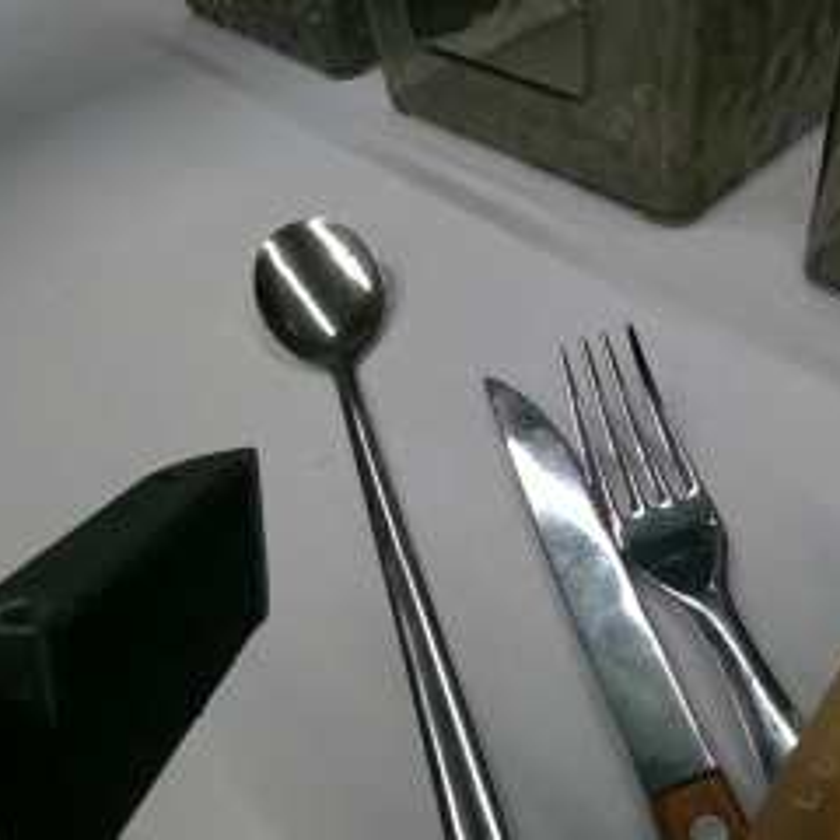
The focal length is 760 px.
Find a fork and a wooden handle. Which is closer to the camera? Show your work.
Fork: at (663, 516), depth ≈ 16.4 cm
Wooden handle: at (708, 806), depth ≈ 12.0 cm
Depths: 12.0 < 16.4
Closer: wooden handle
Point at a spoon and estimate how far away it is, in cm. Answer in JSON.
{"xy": [320, 288], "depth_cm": 21.4}
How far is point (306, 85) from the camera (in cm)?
33.6
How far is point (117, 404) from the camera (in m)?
0.208
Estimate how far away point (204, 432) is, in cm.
19.7
